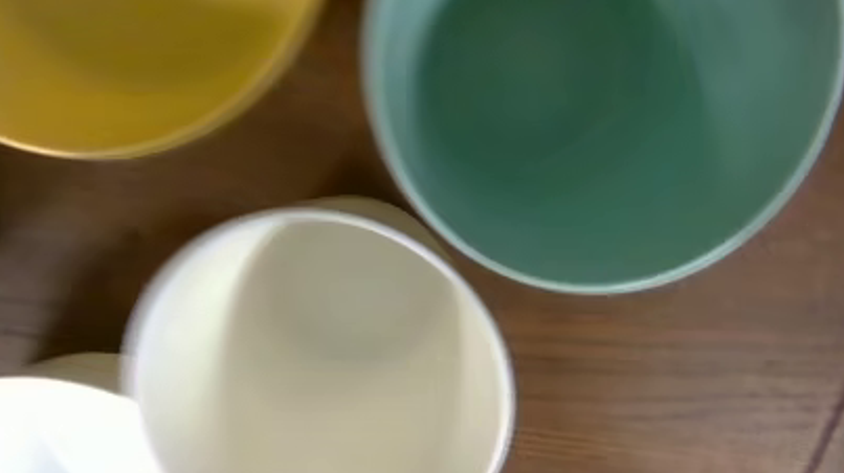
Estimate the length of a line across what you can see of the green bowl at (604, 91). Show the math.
Actual span ~ 7.4 cm
Edges: (375, 125), (830, 125)
Span in the image = 830 - 375 = 455 px
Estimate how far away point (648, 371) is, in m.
0.220
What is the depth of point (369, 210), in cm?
19.4
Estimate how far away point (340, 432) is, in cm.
19.2
